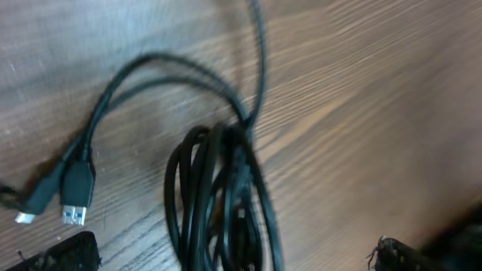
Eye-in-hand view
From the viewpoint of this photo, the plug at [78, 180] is 16 centimeters away.
